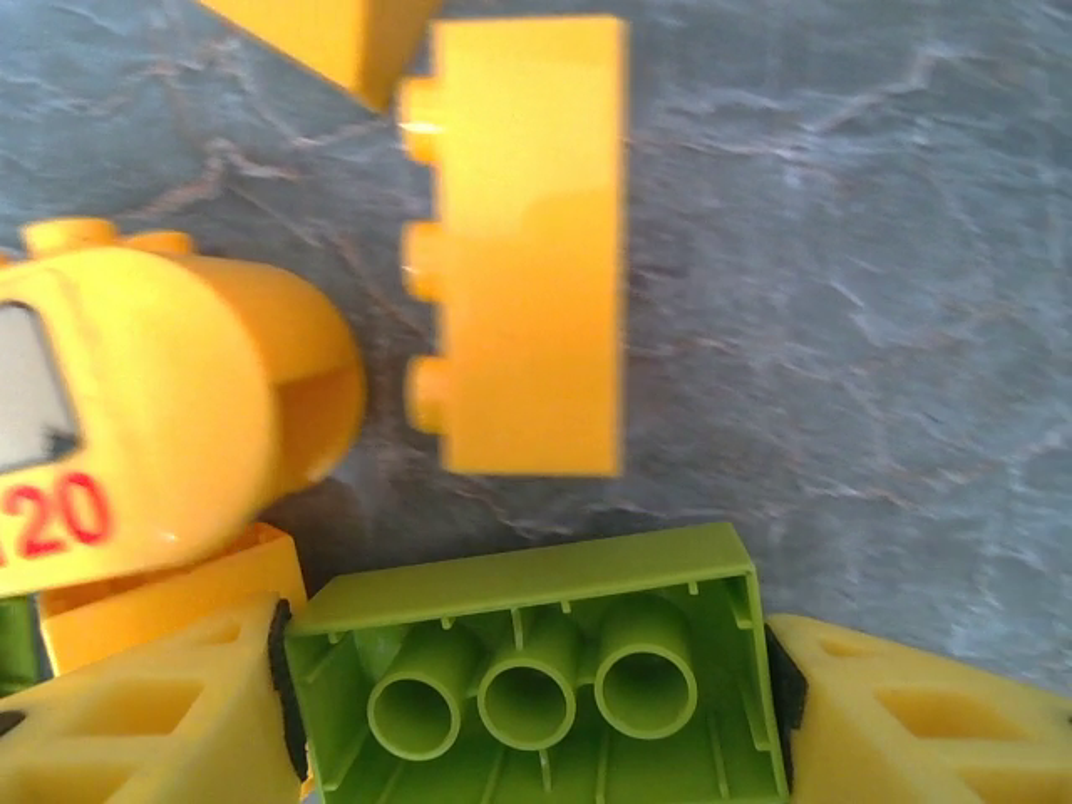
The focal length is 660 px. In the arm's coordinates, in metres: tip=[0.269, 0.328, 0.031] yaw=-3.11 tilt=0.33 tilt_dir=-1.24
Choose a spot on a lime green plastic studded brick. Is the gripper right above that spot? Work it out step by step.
Lime green plastic studded brick: pixel (590, 670)
Spot straight below the gripper: (545, 642)
Error right in the image ~ 0.006 m
Error up in the image ~ -0.004 m
Image right, in the arm's axes = (cos(yaw), sin(yaw)) = (cos(-3.11), sin(-3.11)) = (-1.000, -0.032)
Image up, in the arm's axes = (-sin(yaw), cos(yaw)) = (0.032, -1.000)
Move = error right * image right + error up * image up = 0.006 * (-1.000, -0.032) + (-0.004) * (0.032, -1.000) = (-0.006, 0.004) m
New position = tip + move = (0.269, 0.328) + (-0.006, 0.004) = (0.263, 0.332) m
Length of the move = sqrt((-0.006)**2 + 0.004**2) = 0.007 m
Lined up (within 0.02 m)? 0.007 < 0.02, so yes
